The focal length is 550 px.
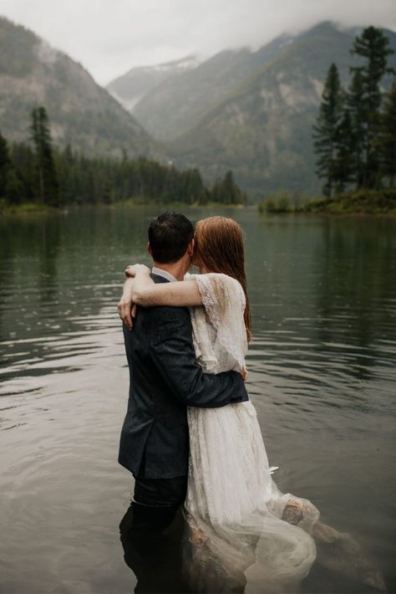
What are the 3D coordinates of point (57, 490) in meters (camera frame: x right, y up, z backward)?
(-1.42, -1.95, -5.48)

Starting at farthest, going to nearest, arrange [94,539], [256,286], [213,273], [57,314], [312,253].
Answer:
[312,253], [256,286], [57,314], [94,539], [213,273]

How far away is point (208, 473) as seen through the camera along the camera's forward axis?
12.3ft

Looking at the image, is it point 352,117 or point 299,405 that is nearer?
point 299,405

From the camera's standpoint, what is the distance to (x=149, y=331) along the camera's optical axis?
3.61 metres

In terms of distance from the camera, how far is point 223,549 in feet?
12.6

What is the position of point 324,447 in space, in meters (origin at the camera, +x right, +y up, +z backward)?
(1.50, -1.78, -6.46)

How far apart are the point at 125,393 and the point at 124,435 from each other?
4.56 meters

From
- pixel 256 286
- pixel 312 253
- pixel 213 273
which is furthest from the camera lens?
pixel 312 253

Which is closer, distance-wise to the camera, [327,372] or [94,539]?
[94,539]

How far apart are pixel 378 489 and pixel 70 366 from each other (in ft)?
20.1

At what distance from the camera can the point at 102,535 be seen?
185 inches

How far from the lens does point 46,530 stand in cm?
479

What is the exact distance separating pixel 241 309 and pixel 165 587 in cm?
211

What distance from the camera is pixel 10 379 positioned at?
910cm

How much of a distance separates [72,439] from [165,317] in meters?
3.76

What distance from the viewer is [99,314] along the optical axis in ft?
48.1

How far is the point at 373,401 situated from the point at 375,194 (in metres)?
60.5

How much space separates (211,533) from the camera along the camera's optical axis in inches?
152

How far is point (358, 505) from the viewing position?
202 inches

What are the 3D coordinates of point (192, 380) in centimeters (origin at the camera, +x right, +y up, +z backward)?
(-4, -54, -356)

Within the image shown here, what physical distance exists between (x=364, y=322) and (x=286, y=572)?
33.7 feet

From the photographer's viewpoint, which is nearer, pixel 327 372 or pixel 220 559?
pixel 220 559
